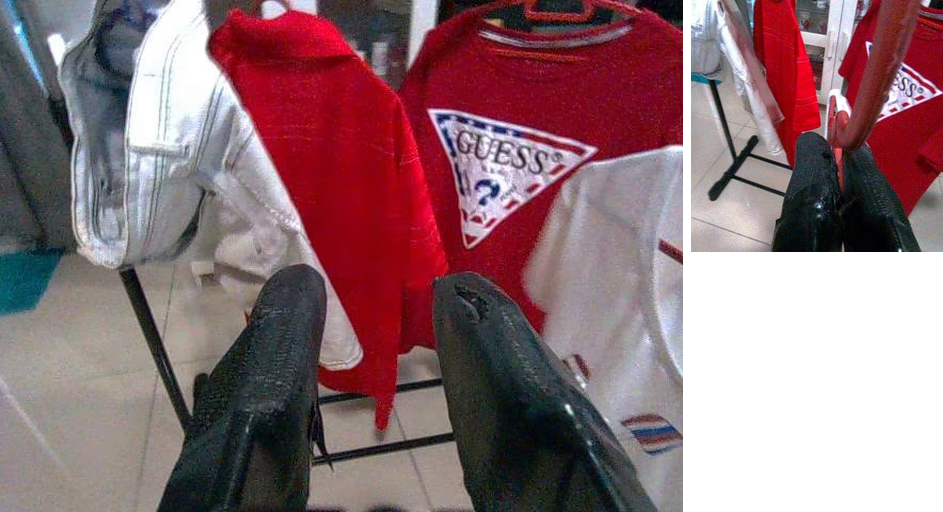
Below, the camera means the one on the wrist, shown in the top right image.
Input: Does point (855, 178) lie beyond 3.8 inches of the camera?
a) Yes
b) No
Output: b)
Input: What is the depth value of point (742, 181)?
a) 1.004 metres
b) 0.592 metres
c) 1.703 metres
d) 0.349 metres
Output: a)
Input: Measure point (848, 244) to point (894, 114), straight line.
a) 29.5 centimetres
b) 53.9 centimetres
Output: b)
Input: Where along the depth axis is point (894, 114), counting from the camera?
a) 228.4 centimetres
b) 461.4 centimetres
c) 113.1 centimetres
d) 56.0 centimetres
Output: d)
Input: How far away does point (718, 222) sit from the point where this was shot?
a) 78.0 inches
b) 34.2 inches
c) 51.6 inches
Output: b)
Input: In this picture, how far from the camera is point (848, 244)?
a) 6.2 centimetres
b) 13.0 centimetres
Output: a)
